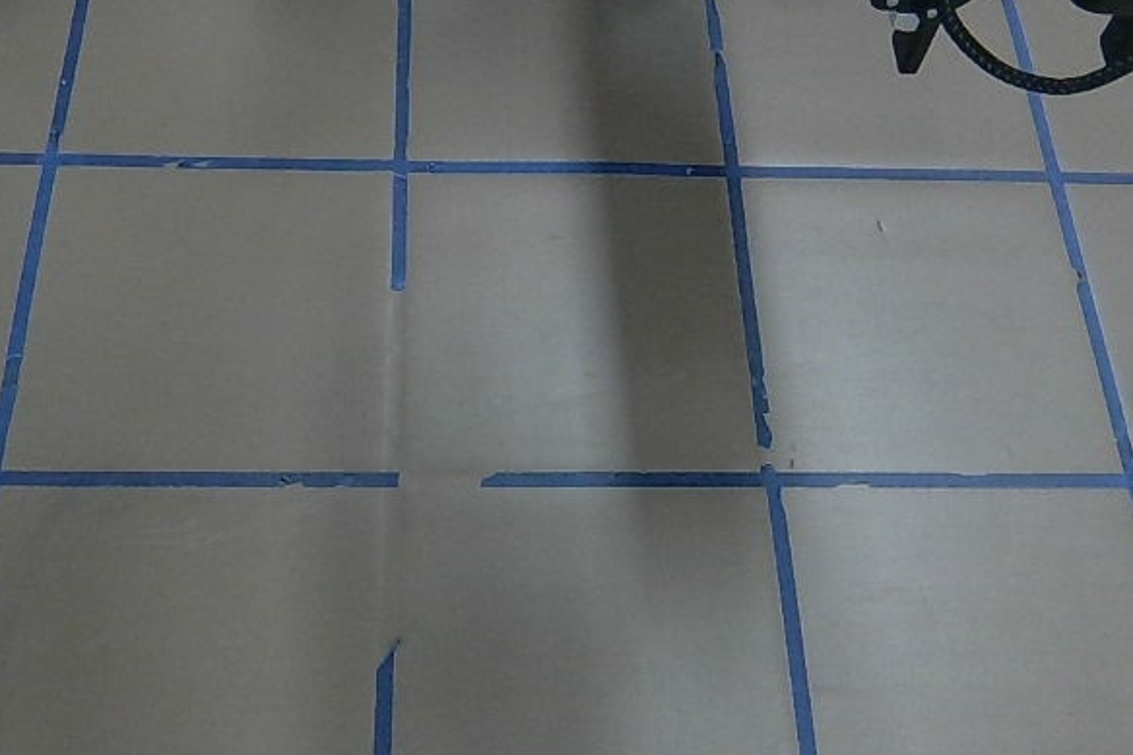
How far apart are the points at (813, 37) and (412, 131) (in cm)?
32.2
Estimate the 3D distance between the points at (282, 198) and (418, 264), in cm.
10.9
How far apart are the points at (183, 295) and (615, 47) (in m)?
0.38
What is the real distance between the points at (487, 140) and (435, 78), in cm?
6.5
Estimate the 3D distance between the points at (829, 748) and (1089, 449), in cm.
27.0
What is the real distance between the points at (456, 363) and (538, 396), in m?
0.06
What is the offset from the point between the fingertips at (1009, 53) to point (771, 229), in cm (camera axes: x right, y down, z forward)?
-2.9, 6.3, 37.3
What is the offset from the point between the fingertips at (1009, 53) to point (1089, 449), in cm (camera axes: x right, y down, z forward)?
16.3, 20.8, 29.7
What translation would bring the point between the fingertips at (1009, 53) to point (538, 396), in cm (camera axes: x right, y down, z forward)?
-19.6, 17.5, 30.1
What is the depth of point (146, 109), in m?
0.99
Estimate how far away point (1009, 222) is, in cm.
97.6
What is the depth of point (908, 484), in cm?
86.8
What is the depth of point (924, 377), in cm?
90.5
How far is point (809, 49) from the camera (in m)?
1.04
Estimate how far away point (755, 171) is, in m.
0.98
